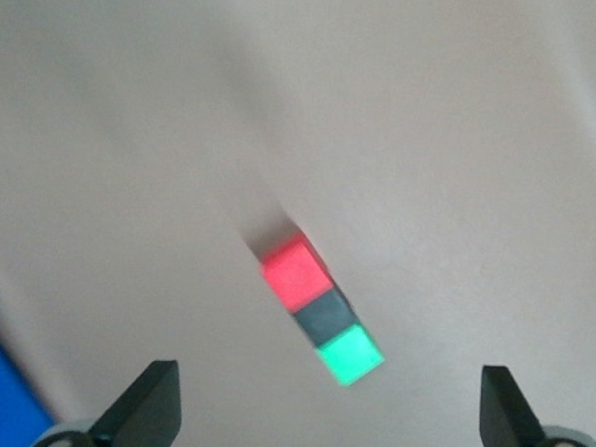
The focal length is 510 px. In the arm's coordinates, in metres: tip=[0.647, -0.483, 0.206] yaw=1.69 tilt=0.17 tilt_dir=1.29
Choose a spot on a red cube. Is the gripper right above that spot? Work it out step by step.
Red cube: at (291, 271)
Going straight down, the gripper lands at: (305, 250)
Error right in the image ≈ -0.010 m
Error up in the image ≈ -0.016 m
Image right, in the arm's axes = (cos(yaw), sin(yaw)) = (cos(1.69), sin(1.69)) = (-0.119, 0.993)
Image up, in the arm's axes = (-sin(yaw), cos(yaw)) = (-0.993, -0.119)
Move = error right × image right + error up × image up = -0.010 × (-0.119, 0.993) + (-0.016) × (-0.993, -0.119) = (0.017, -0.008) m
New position = tip + move = (0.647, -0.483) + (0.017, -0.008) = (0.664, -0.491) m
Distance to move = √(0.017² + (-0.008)²) = 0.019 m
Lined up (within 0.02 m)? 0.019 < 0.02, so yes
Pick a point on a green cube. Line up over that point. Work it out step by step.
Green cube: at (353, 357)
Going straight down, the gripper lands at: (305, 250)
Error right in the image ≈ 0.033 m
Error up in the image ≈ -0.086 m
Image right, in the arm's axes = (cos(yaw), sin(yaw)) = (cos(1.69), sin(1.69)) = (-0.119, 0.993)
Image up, in the arm's axes = (-sin(yaw), cos(yaw)) = (-0.993, -0.119)
Move = error right × image right + error up × image up = 0.033 × (-0.119, 0.993) + (-0.086) × (-0.993, -0.119) = (0.081, 0.043) m
New position = tip + move = (0.647, -0.483) + (0.081, 0.043) = (0.728, -0.440) m
Distance to move = √(0.081² + 0.043²) = 0.092 m
Lined up already (within 0.02 m)? 0.092 ≥ 0.02, so no
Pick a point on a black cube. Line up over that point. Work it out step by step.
Black cube: at (323, 314)
Going straight down, the gripper lands at: (305, 250)
Error right in the image ≈ 0.011 m
Error up in the image ≈ -0.049 m
Image right, in the arm's axes = (cos(yaw), sin(yaw)) = (cos(1.69), sin(1.69)) = (-0.119, 0.993)
Image up, in the arm's axes = (-sin(yaw), cos(yaw)) = (-0.993, -0.119)
Move = error right × image right + error up × image up = 0.011 × (-0.119, 0.993) + (-0.049) × (-0.993, -0.119) = (0.047, 0.017) m
New position = tip + move = (0.647, -0.483) + (0.047, 0.017) = (0.694, -0.466) m
Distance to move = √(0.047² + 0.017²) = 0.050 m
Lined up already (within 0.02 m)? 0.050 ≥ 0.02, so no
